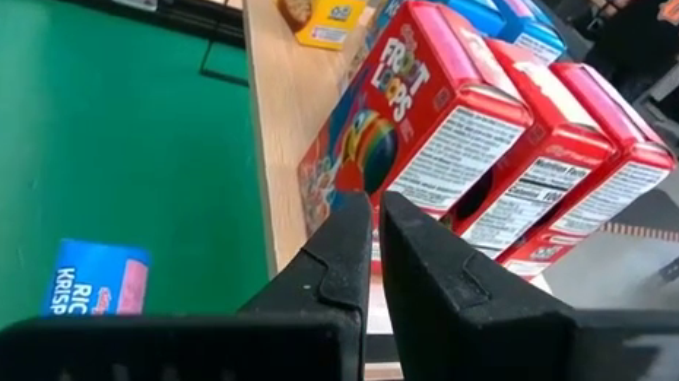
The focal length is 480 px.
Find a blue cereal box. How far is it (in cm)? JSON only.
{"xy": [100, 279], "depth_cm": 20.9}
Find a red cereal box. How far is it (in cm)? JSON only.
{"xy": [638, 167], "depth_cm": 22.6}
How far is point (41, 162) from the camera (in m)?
0.377
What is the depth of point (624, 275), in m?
2.204
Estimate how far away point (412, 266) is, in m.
0.076
